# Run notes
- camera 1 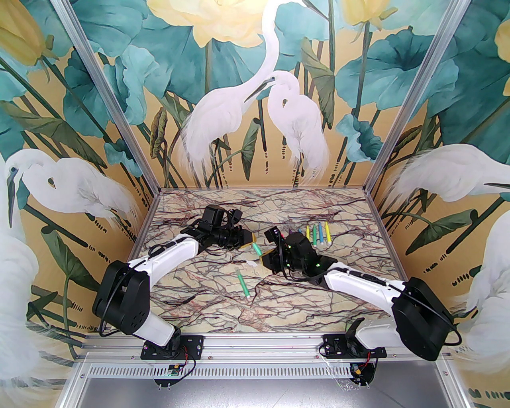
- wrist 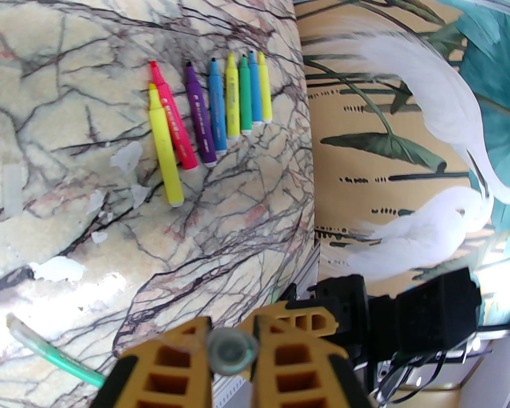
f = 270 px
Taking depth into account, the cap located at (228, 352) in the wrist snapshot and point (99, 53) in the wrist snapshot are 23.2 centimeters apart.
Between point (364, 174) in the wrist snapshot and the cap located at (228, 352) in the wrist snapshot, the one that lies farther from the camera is point (364, 174) in the wrist snapshot.
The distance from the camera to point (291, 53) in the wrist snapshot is 52.2 centimeters.
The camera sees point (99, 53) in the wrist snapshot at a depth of 18.1 centimeters.
